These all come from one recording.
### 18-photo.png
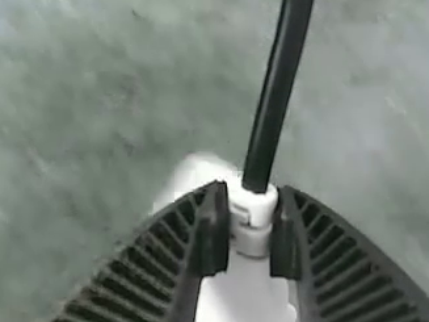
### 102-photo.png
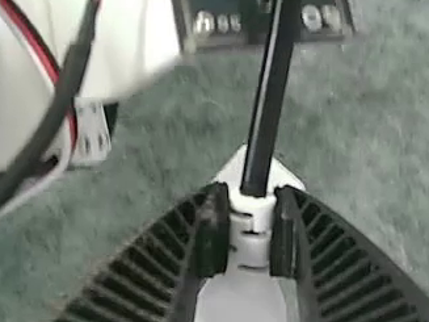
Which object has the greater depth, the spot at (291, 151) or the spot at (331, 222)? the spot at (291, 151)
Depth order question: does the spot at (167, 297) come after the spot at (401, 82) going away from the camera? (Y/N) N
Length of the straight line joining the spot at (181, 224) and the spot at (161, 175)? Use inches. 5.2 in
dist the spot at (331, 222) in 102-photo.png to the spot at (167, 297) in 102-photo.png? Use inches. 1.4 in
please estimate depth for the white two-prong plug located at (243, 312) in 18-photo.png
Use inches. 5.4 in
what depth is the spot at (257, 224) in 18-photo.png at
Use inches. 4.9 in
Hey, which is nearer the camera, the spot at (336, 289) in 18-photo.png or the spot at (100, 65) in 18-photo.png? the spot at (336, 289) in 18-photo.png
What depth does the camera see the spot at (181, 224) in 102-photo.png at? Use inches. 4.6 in
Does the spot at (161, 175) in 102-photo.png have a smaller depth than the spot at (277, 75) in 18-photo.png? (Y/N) N
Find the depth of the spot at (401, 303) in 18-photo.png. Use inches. 3.6 in
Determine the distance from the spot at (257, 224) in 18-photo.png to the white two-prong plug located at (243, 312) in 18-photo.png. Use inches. 0.9 in
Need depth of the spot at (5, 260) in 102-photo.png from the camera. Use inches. 9.7 in
